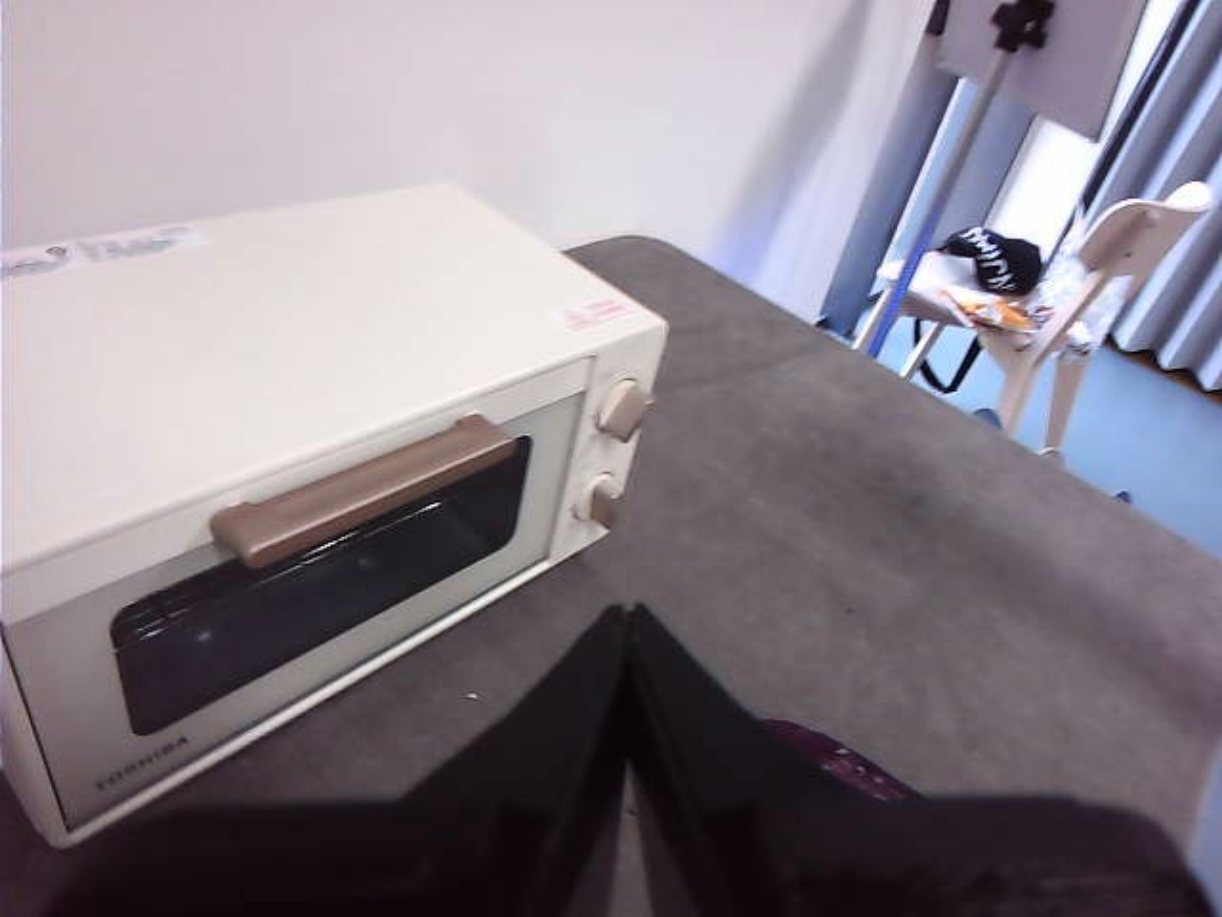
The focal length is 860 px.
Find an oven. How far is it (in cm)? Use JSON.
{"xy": [308, 383], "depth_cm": 39.3}
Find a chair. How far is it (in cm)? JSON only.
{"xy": [1138, 232], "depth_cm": 160.3}
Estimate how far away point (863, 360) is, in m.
0.97
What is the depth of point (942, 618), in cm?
66.7
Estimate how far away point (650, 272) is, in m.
1.04
